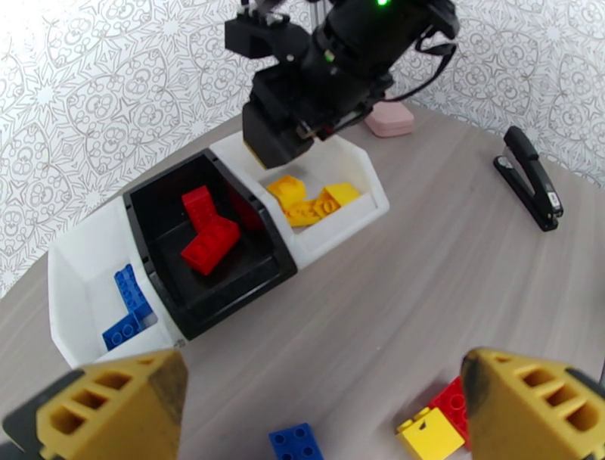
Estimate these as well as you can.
Operator: Which horizontal direction in the image must a gripper holding the black stapler go to deliver it to the yellow brick @ [288, 189], left or right? Format: JSON
Robot: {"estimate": "left"}
Operator: Assuming the blue lego @ [295, 442] and the black stapler were identical in real size, which would cover more pixels, the black stapler or the blue lego @ [295, 442]? Format: JSON
Robot: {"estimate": "the blue lego"}
Operator: After a horizontal flip of the picture, which one should I tell a viewer is the rightmost, the blue lego @ [295, 442] or the black stapler? Format: JSON
Robot: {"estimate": "the blue lego"}
Operator: Sweeping your eyes across from the right edge, would the black container @ [198, 300] be seen before or after the midpoint? Format: JSON
Robot: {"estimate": "after"}
Operator: Using a depth slice that isolates whichever of the black stapler and the blue lego @ [295, 442] is nearer, would the slice contain the blue lego @ [295, 442]? Format: JSON
Robot: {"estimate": "yes"}
